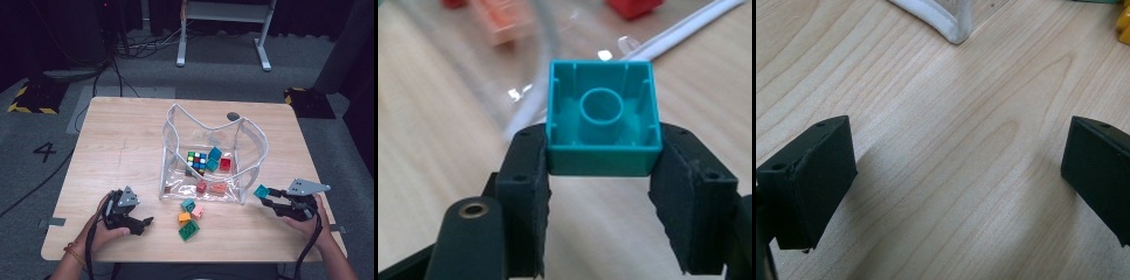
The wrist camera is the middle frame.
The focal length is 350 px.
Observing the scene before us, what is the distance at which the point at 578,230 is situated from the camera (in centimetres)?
14.8

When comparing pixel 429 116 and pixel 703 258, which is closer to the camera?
pixel 703 258

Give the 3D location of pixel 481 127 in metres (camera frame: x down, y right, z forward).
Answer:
(-0.007, -0.042, 0.177)

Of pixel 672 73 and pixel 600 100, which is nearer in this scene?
pixel 600 100

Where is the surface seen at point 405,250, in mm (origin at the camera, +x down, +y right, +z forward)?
(45, -65, 143)

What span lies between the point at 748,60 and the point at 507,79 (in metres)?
0.146

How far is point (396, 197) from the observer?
6.14 inches

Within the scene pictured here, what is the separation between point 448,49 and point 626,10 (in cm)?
11.3

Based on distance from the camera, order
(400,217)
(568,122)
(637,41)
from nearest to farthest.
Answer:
(568,122), (400,217), (637,41)

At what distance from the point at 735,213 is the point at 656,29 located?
0.584ft

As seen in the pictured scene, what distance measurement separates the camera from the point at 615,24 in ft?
0.731

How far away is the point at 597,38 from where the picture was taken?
21.5 centimetres

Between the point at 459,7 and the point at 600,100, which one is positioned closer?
the point at 600,100

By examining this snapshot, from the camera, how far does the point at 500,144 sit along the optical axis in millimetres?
172

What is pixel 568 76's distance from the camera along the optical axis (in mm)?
93

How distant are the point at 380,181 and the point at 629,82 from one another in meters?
0.127

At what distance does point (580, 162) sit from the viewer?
0.295ft

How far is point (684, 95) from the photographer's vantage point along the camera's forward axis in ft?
0.623

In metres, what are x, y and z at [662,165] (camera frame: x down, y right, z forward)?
(0.006, 0.024, 0.086)

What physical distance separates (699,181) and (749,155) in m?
0.120

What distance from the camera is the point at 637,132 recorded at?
0.307 feet

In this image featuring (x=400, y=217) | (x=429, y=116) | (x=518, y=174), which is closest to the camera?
(x=518, y=174)

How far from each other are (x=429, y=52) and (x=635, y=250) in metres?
0.161
